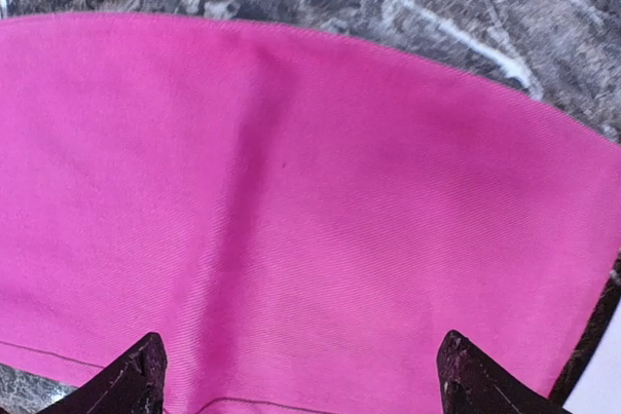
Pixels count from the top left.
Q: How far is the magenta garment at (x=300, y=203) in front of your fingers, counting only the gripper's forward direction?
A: about 7.3 centimeters
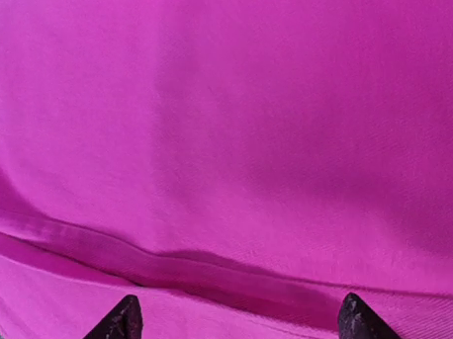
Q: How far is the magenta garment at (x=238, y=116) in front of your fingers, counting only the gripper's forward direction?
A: about 6.7 centimeters
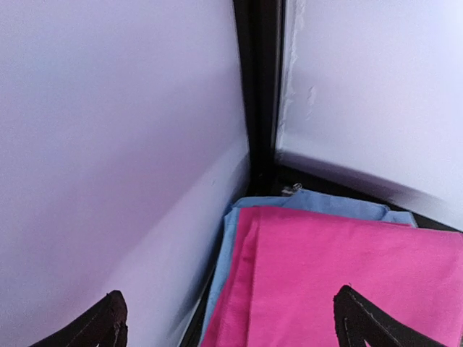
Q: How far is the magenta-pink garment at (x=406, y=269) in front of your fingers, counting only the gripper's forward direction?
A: about 7.1 centimeters
